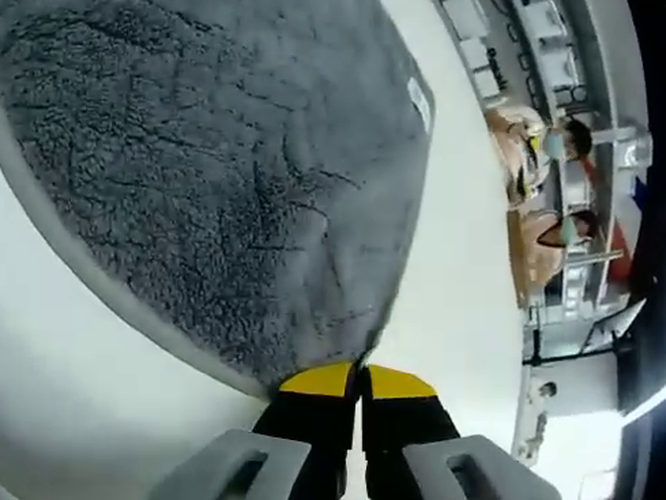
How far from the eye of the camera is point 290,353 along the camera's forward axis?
9.5cm

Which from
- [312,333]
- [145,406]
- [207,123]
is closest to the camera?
[145,406]

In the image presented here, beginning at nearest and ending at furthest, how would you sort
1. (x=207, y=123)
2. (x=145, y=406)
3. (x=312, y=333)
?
(x=145, y=406) < (x=207, y=123) < (x=312, y=333)

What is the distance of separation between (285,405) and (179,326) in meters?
0.038

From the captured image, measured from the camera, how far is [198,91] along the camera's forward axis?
80 mm

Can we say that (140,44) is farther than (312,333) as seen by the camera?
No

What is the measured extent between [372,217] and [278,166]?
2.41 inches

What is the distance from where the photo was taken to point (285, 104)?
4.32 inches

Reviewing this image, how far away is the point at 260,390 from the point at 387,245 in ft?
0.331

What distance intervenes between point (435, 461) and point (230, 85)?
0.434 feet

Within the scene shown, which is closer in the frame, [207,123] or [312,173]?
[207,123]

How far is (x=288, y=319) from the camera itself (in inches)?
3.83

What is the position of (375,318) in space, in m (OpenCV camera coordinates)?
(0.020, 0.033, 0.136)

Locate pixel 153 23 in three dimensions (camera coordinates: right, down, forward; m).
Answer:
(-0.065, -0.076, 0.061)

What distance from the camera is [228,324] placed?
0.080 m

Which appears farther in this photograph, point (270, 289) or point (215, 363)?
point (270, 289)

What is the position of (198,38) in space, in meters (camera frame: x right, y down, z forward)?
(-0.052, -0.077, 0.077)

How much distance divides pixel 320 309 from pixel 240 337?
0.037 m

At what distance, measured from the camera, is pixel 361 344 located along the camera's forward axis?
0.410 feet

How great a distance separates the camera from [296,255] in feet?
0.347

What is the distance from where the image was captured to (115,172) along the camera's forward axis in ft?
0.191

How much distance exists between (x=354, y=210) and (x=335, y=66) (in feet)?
0.278

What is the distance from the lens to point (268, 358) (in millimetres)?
88
